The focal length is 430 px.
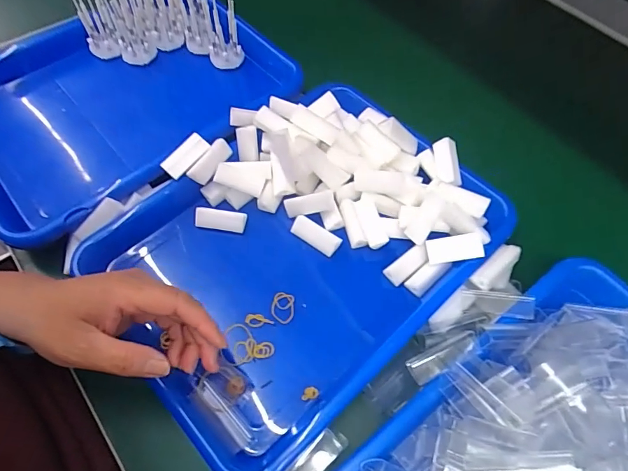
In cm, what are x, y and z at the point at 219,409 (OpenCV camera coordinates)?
(-7.0, 12.9, 32.2)

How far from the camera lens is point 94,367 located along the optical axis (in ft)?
0.853

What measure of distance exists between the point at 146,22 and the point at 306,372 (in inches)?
16.68

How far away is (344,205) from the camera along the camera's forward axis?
40.6 centimetres

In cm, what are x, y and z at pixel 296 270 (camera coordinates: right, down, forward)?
(-1.6, 3.2, 39.4)

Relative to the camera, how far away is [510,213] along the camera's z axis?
1.284 ft

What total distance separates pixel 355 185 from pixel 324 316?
0.125 metres

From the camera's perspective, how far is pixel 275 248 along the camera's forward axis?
15.83 inches

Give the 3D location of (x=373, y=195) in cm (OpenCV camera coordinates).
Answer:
(5.5, -3.7, 40.0)

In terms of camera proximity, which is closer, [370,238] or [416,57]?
[370,238]

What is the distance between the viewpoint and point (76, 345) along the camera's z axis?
261 millimetres

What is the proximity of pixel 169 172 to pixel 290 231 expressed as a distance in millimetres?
124

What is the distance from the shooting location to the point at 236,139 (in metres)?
0.418

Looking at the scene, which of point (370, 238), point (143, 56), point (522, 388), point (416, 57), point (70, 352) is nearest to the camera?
point (70, 352)

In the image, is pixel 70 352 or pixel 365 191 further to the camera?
pixel 365 191

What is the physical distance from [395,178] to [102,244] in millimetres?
270

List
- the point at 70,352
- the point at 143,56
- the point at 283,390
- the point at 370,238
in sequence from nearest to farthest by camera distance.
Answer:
the point at 70,352 < the point at 283,390 < the point at 370,238 < the point at 143,56

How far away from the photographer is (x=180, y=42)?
1.644ft

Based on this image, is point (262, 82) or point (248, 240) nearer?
point (248, 240)

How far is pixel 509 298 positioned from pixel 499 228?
0.222 ft

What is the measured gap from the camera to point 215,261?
401 mm

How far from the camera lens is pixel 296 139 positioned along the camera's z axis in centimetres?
37.5

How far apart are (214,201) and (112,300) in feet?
0.549
